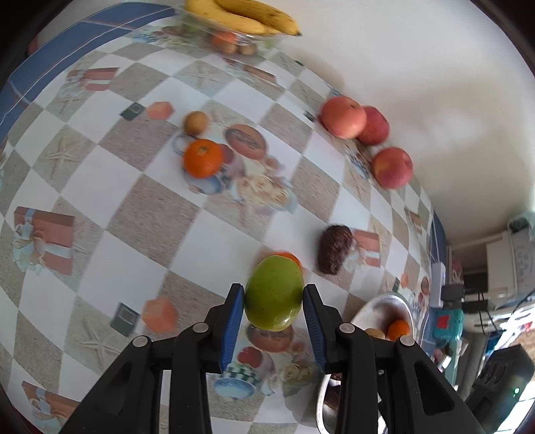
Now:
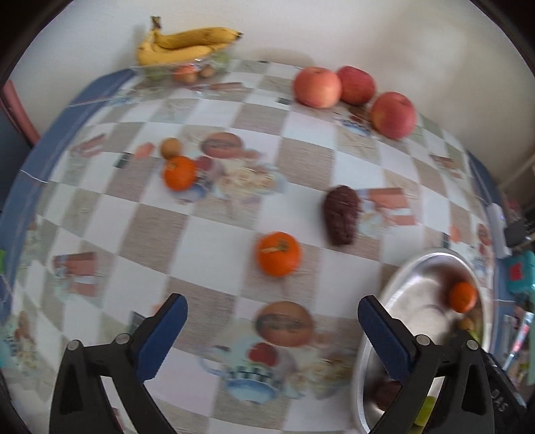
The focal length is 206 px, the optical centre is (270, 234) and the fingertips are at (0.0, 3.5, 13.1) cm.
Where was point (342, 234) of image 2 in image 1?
[332, 266]
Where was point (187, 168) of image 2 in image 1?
[216, 158]
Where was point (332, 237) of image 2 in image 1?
[322, 264]
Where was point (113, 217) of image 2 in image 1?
[107, 180]
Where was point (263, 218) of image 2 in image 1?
[271, 233]
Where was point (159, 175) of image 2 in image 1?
[175, 149]
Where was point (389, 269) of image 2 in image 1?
[354, 300]
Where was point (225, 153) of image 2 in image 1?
[248, 151]
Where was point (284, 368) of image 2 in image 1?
[264, 369]
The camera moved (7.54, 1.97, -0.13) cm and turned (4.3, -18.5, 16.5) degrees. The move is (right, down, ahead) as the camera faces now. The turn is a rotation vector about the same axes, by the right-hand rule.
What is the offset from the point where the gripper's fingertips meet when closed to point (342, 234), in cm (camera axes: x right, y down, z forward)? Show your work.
Same point in image 1: (332, 266)
Lens distortion: small
With the camera's turn undone = (332, 266) rotated by (-4.3, 18.5, -16.5) degrees = (427, 256)
Parallax in x = 427 - 342 = 85 px
Pixels from centre = 427 - 270 = 157 px
Depth = (focal length * move right - pixels from centre * move ahead) / parallax = (206 * 7.54 - 157 * (-0.13)) / 85 = (1553.24 - (-20.41)) / 85 = 1573.65 / 85 = 18.5 cm
Right of the camera ≈ 6.7 cm
Down from the camera ≈ 0.0 cm
From the fingertips = (right, down, depth) - fingertips = (6.7, 0.0, 18.5) - (0.0, 3.5, 13.1) = (6.7, -3.5, 5.4) cm
Would the fingertips close on that exact spot? no
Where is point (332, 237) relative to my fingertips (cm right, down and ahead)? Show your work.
Same point in image 1: (322, 264)
Lens distortion: small
With the camera's turn undone = (322, 264) rotated by (-4.3, 18.5, -16.5) degrees = (413, 256)
Parallax in x = 413 - 332 = 81 px
Pixels from centre = 413 - 270 = 143 px
Depth = (focal length * move right - pixels from centre * move ahead) / parallax = (206 * 7.54 - 143 * (-0.13)) / 81 = (1553.24 - (-18.59)) / 81 = 1571.83 / 81 = 19.4 cm
Right of the camera ≈ 6.0 cm
Down from the camera ≈ 0.2 cm
From the fingertips = (right, down, depth) - fingertips = (6.0, 0.2, 19.4) - (0.0, 3.5, 13.1) = (6.0, -3.3, 6.3) cm
Would the fingertips close on that exact spot? no
